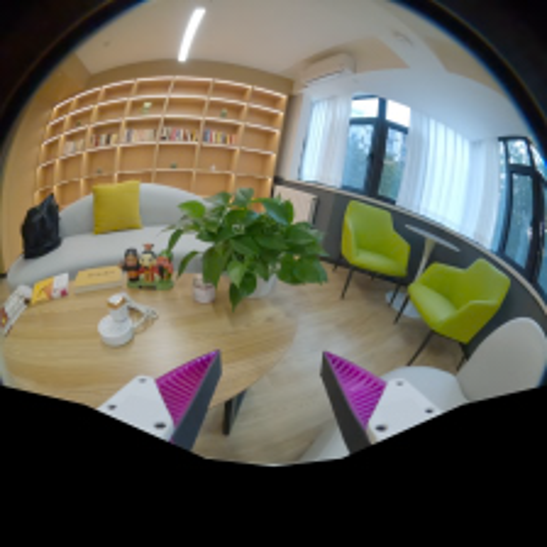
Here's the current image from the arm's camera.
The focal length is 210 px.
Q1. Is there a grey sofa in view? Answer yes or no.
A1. Yes

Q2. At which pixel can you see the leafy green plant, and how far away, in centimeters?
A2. column 245, row 238, 49 centimeters

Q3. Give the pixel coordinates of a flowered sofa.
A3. Not visible

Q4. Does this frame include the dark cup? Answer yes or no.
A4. No

